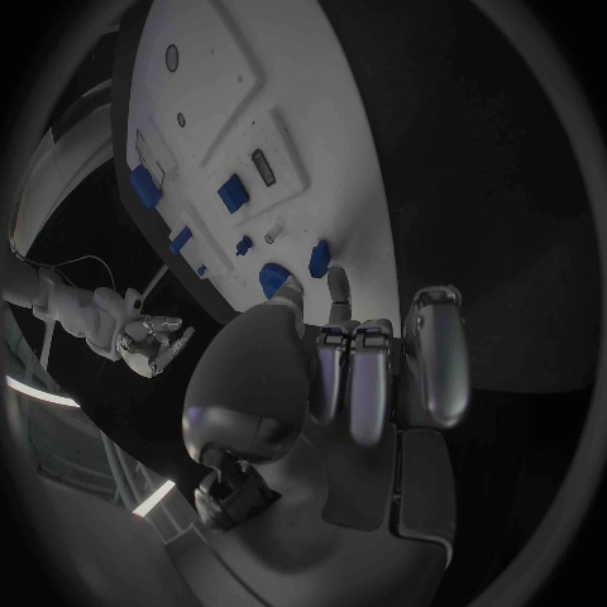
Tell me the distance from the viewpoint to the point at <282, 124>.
That's 9.1 centimetres.
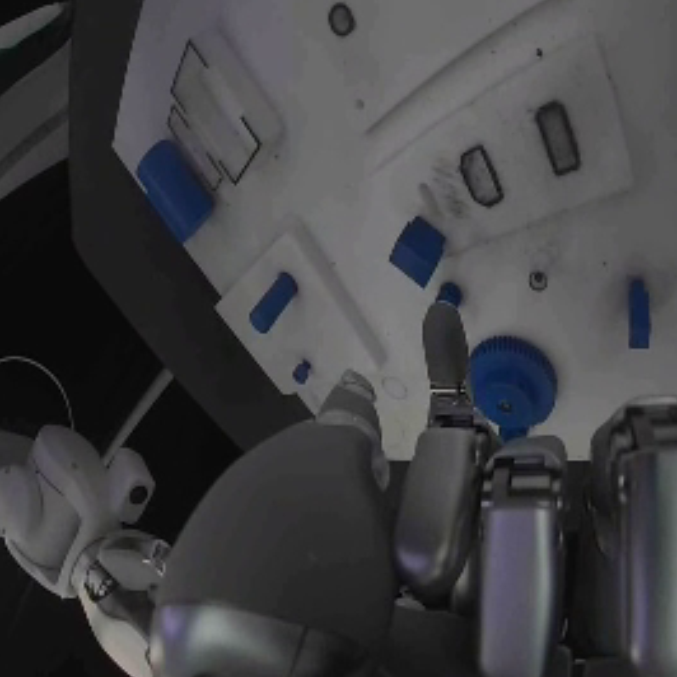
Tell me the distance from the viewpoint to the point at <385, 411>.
That's 32.1 centimetres.
